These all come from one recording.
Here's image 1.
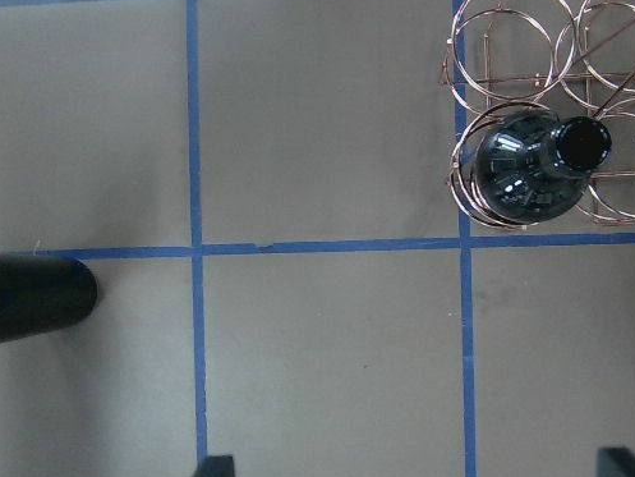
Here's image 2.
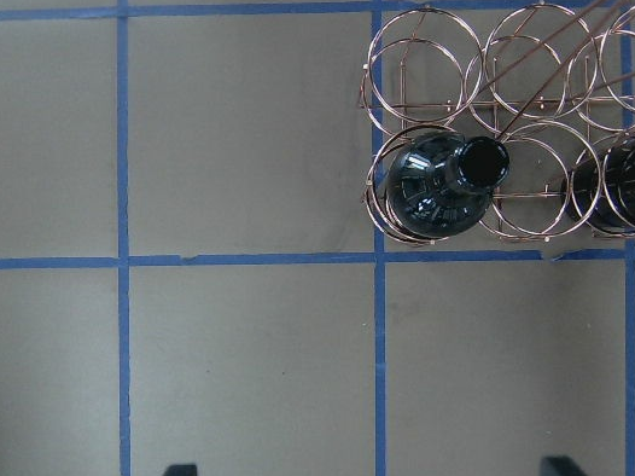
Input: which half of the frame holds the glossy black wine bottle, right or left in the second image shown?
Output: right
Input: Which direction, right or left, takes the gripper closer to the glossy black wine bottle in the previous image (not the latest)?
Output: left
